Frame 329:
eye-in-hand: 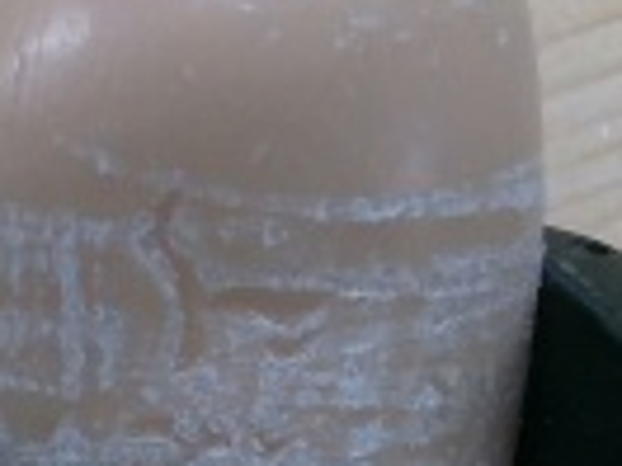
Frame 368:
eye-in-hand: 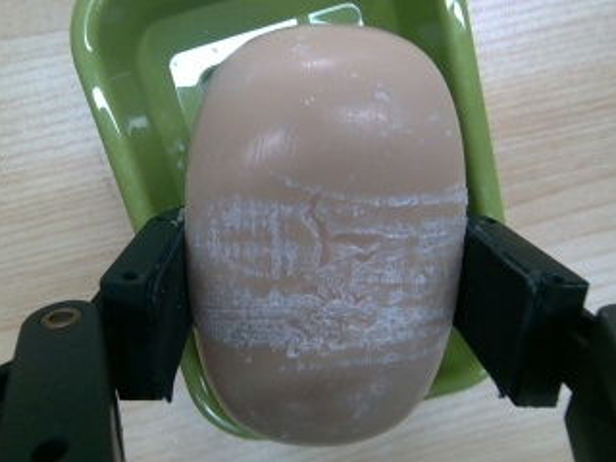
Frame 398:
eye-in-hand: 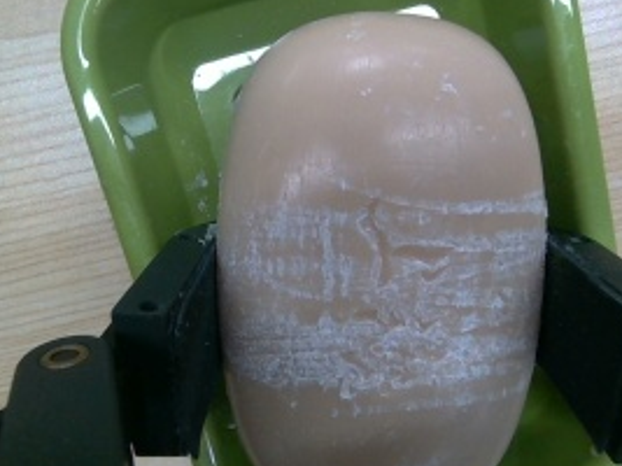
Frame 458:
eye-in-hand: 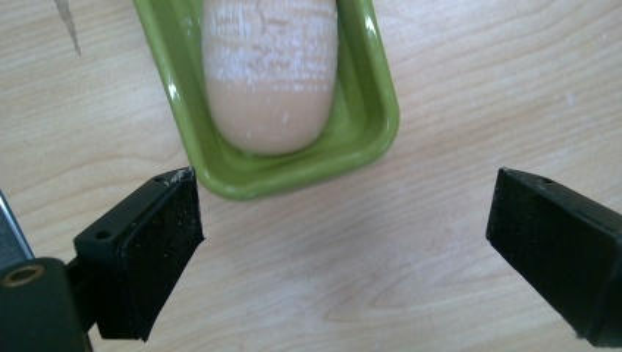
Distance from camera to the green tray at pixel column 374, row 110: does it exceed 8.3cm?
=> Yes
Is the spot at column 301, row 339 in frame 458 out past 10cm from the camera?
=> Yes
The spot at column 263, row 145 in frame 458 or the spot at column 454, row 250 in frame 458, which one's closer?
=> The spot at column 263, row 145 in frame 458
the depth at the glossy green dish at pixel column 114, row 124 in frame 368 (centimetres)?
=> 9.8cm
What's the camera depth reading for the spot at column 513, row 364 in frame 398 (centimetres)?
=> 7.3cm
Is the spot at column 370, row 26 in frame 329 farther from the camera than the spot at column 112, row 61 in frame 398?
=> No
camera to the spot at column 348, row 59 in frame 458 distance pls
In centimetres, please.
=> 15.9cm
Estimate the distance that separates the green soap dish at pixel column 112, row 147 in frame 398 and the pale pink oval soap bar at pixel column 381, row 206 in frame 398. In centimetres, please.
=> 5.7cm
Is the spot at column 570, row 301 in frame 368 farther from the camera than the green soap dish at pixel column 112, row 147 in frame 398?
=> No
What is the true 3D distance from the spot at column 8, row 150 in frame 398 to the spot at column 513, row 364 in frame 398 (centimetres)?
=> 13.1cm
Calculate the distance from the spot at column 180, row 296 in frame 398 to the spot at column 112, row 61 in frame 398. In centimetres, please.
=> 5.6cm
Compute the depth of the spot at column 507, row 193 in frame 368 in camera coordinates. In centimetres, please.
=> 14.8cm
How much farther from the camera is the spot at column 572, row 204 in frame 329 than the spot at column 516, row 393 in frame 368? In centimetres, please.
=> 11.1cm
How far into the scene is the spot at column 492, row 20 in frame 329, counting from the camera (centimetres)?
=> 7.4cm
